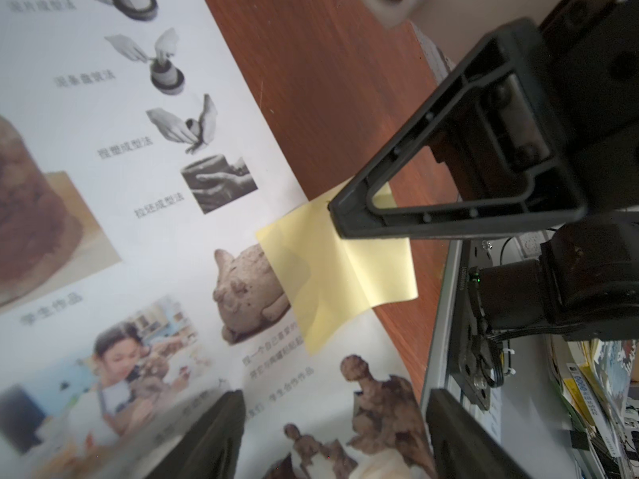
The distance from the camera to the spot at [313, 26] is 17 centimetres.
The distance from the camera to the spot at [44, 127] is 8 centimetres.
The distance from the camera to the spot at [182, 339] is 9 centimetres.
